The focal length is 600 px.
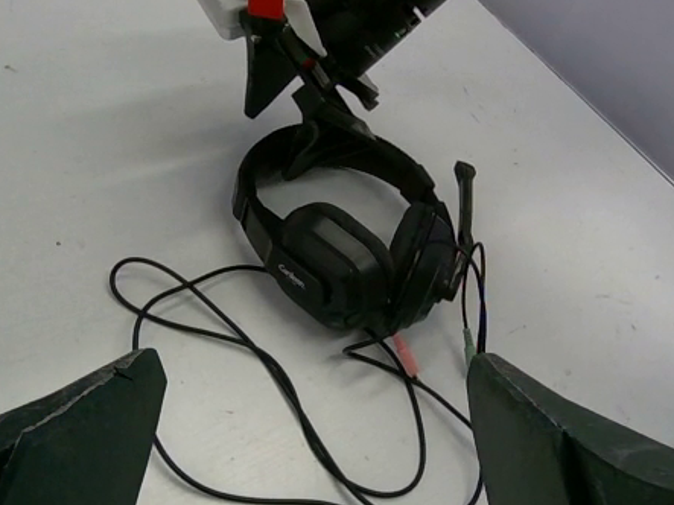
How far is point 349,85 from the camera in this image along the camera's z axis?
0.42 meters

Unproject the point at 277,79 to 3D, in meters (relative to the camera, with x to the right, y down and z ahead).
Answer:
(-0.045, -0.129, 0.458)

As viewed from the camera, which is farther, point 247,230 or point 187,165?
point 187,165

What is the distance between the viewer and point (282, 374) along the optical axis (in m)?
0.38

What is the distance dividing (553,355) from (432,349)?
0.11 m

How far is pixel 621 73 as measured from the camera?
75.8 centimetres

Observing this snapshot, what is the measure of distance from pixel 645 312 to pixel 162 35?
50.4 centimetres

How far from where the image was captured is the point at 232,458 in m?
0.34

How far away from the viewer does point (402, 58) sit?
66.2 cm

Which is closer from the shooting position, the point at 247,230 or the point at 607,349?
the point at 247,230

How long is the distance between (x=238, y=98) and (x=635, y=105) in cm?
51.0

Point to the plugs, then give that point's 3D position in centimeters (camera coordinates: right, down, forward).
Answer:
[406, 361], at (4.9, 7.7, 41.6)

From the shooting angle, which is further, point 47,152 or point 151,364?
point 47,152

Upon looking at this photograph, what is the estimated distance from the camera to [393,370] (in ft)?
1.34

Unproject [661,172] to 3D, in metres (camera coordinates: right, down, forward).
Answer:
(0.373, -0.091, 0.693)

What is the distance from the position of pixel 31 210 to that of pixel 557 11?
0.70 m

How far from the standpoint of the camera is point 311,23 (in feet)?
1.27

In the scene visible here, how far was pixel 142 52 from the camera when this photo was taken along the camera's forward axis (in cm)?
53.3
